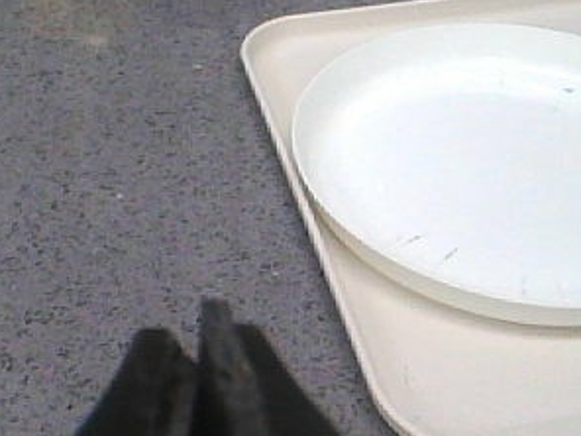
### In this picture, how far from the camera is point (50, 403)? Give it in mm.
323 mm.

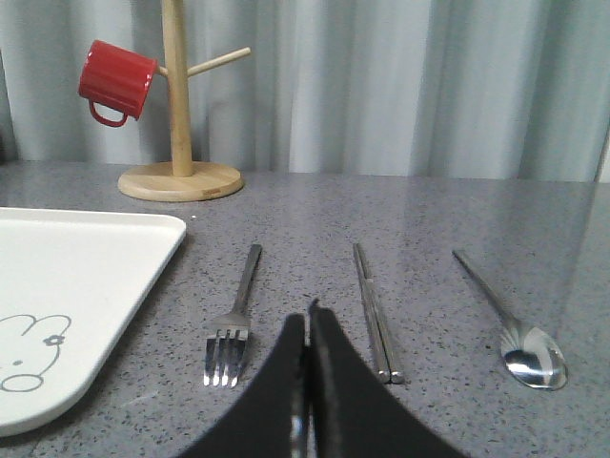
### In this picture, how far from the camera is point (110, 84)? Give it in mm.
510 mm.

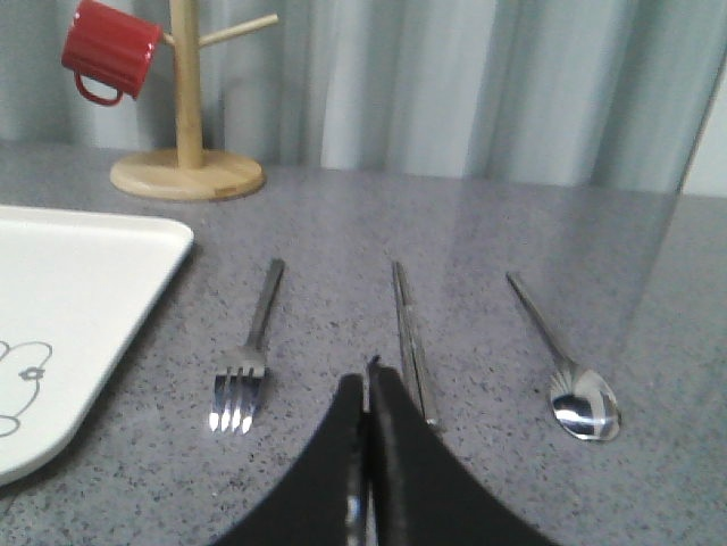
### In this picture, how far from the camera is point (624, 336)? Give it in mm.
374 mm.

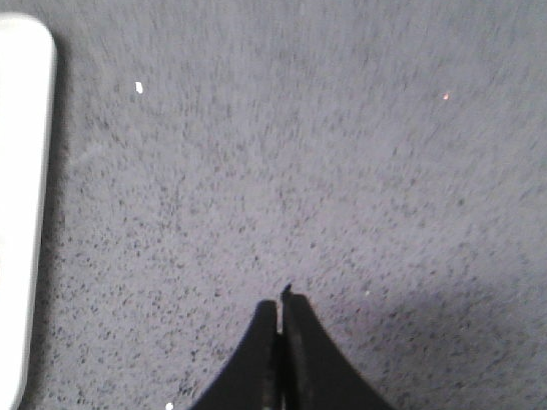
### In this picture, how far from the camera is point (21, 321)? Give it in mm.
237 mm.

